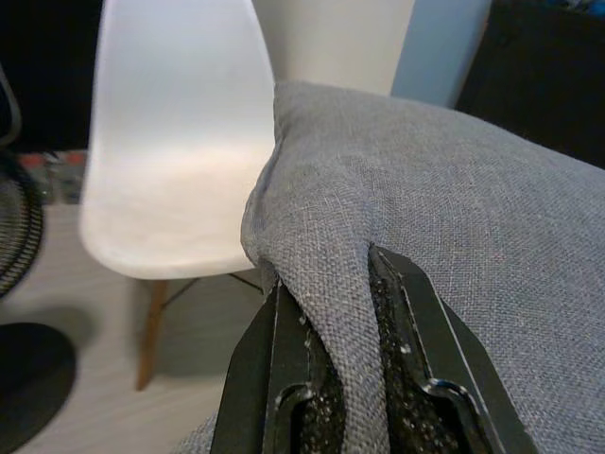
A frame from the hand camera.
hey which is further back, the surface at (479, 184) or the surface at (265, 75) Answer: the surface at (265, 75)
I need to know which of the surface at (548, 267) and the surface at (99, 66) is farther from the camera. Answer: the surface at (99, 66)
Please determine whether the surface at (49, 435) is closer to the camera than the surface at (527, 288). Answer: no
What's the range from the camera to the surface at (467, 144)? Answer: 17.1 cm
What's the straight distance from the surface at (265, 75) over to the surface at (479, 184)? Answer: 80.4 cm
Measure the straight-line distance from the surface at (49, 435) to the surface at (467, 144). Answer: 96.1 cm
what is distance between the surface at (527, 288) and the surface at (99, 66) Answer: 85.2 cm
